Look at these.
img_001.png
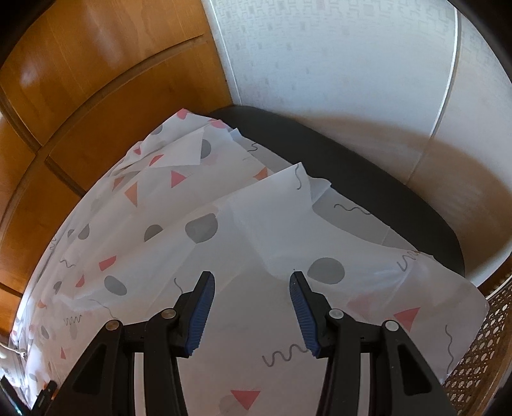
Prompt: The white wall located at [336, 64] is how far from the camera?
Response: Maybe 0.180 m.

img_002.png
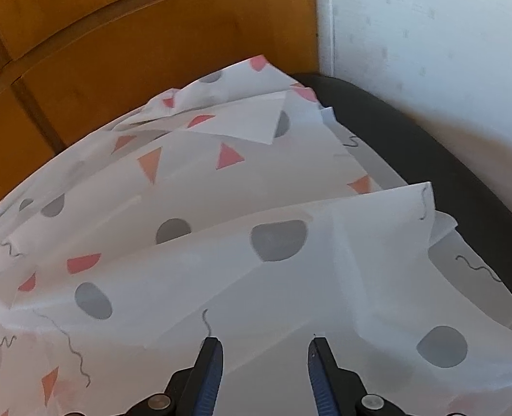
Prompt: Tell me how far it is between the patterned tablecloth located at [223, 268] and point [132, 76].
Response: Estimated: 0.284 m.

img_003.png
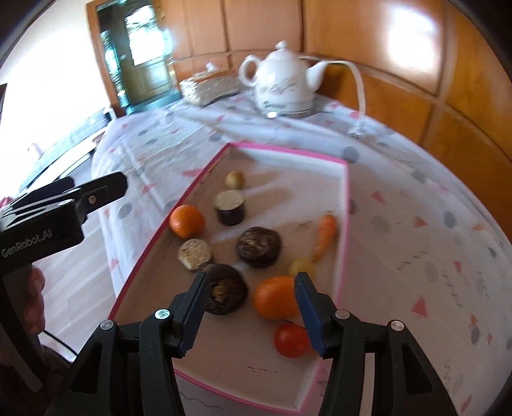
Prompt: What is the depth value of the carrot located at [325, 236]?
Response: It's roughly 0.195 m from the lens.

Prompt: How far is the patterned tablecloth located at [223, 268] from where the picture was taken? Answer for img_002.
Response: Around 0.163 m.

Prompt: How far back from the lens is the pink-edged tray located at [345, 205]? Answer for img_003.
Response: I'd estimate 0.205 m.

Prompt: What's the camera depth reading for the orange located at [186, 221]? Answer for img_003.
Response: About 0.197 m.

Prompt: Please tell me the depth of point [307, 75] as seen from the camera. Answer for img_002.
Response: Looks like 0.406 m.

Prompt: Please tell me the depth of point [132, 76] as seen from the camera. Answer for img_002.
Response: Close to 0.317 m.

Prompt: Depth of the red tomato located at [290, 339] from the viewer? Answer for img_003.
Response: Its depth is about 0.128 m.

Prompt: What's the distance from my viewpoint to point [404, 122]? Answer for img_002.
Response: Depth: 0.302 m.

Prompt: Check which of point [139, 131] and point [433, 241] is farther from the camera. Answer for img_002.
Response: It would be point [139, 131].

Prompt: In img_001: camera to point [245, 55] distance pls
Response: Around 0.274 m.

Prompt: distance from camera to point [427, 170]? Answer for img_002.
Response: Roughly 0.250 m from the viewpoint.

